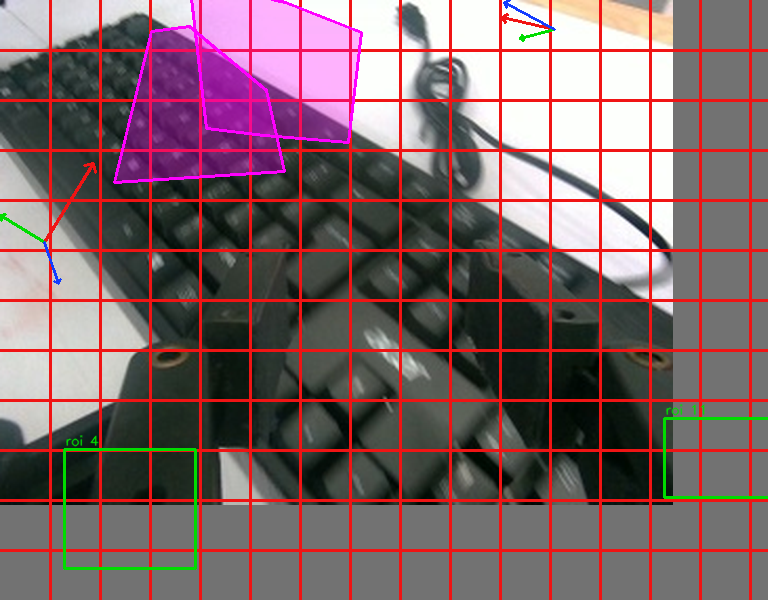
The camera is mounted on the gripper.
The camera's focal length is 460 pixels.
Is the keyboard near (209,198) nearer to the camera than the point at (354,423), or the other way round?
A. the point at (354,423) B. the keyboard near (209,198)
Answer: A. the point at (354,423)
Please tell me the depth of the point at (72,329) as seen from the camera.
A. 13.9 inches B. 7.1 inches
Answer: B. 7.1 inches
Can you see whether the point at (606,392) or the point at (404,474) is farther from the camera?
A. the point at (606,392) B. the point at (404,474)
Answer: B. the point at (404,474)
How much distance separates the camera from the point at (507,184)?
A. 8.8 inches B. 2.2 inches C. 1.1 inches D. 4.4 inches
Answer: A. 8.8 inches
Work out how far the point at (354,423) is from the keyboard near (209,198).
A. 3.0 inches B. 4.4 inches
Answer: B. 4.4 inches
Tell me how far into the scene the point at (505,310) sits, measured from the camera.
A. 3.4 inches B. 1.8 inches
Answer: A. 3.4 inches
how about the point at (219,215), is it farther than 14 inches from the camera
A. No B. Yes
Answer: A. No
